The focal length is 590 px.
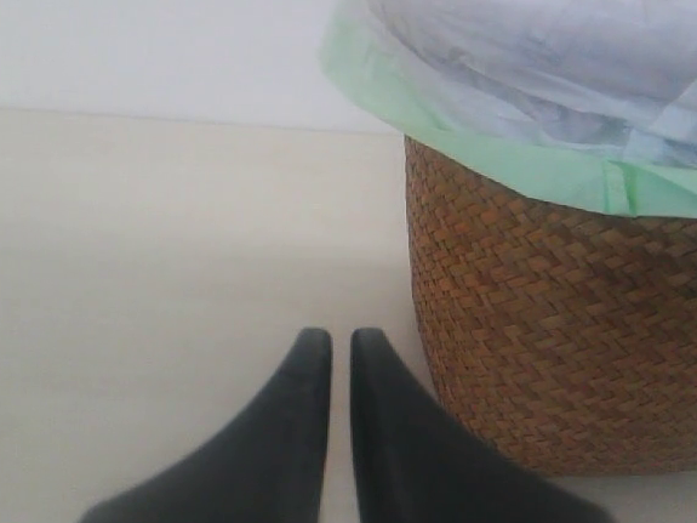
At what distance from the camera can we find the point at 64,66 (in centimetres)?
62.7

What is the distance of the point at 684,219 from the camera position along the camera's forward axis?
191mm

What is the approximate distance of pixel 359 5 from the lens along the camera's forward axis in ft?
0.778

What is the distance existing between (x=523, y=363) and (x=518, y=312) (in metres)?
0.028

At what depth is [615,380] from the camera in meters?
0.243

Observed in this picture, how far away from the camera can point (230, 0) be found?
1.884ft

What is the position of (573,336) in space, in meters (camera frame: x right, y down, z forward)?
(0.088, 0.029, 0.236)

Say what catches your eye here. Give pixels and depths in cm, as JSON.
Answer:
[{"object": "wastebasket", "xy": [569, 320], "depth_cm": 23.2}]

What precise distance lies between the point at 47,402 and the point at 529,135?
0.977ft

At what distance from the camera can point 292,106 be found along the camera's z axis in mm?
635

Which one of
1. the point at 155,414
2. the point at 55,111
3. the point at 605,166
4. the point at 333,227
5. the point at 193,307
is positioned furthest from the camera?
the point at 55,111

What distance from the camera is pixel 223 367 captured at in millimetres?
370

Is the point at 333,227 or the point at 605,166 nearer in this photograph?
the point at 605,166

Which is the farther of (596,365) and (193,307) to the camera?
(193,307)

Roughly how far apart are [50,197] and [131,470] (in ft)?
1.000

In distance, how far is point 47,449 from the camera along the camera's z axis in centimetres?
31.8

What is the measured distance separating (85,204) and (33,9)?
0.239 m

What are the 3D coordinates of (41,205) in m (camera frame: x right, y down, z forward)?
(-0.261, -0.048, 0.510)
